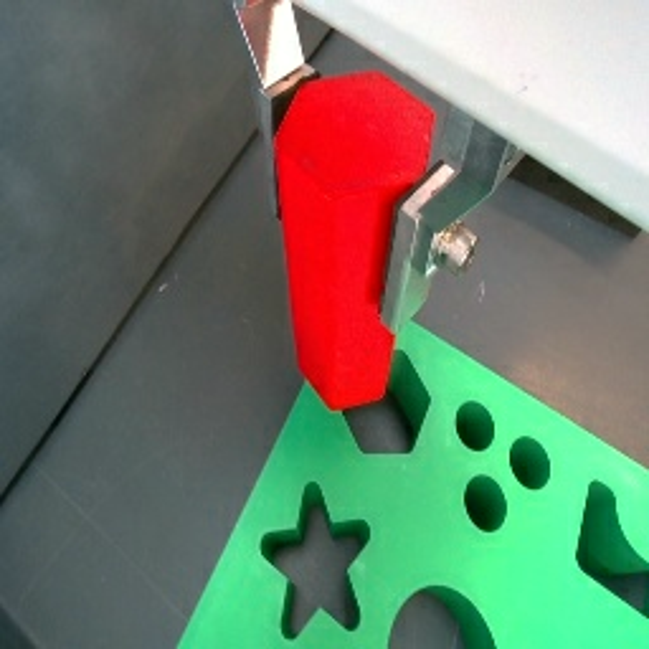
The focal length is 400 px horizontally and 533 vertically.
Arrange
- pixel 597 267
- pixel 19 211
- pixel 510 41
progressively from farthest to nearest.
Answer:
pixel 597 267
pixel 19 211
pixel 510 41

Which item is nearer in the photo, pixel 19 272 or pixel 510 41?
pixel 510 41

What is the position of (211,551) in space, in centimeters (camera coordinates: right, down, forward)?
(-6.6, 10.6, 24.9)

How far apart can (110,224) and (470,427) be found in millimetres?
276

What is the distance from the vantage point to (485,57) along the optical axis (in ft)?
0.225

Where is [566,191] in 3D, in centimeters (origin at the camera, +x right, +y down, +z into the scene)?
(21.3, -8.7, 33.4)

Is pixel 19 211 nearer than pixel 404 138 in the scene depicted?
No

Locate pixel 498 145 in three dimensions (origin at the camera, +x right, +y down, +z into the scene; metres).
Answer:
(0.042, -0.032, 0.092)

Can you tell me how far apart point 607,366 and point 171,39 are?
38.7cm

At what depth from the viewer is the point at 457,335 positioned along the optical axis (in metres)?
0.299

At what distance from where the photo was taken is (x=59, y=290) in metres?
0.277

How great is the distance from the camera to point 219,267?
1.070 feet

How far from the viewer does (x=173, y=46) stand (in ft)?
1.059

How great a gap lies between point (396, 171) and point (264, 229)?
0.238 meters

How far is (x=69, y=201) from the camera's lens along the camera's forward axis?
0.917 feet

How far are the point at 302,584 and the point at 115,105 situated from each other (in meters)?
0.287

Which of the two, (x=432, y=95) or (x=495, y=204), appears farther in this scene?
(x=432, y=95)

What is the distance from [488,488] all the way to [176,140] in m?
0.299

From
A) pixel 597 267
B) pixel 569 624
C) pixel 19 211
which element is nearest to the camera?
pixel 569 624

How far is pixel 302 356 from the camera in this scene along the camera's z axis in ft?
0.591

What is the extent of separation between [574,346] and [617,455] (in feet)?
0.306

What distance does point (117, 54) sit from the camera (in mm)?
297

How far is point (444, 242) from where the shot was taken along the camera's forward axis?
10.4 cm
